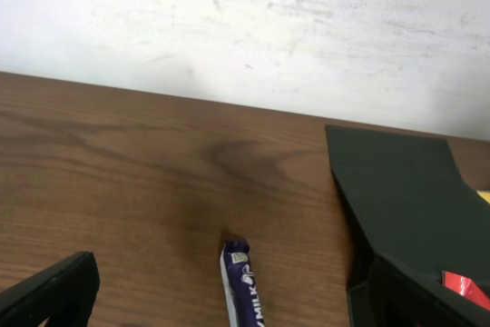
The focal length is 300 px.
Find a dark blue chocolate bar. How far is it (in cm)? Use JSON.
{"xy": [241, 292], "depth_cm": 29.5}
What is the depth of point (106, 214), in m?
0.348
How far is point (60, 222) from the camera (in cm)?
33.8
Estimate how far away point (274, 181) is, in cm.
39.7
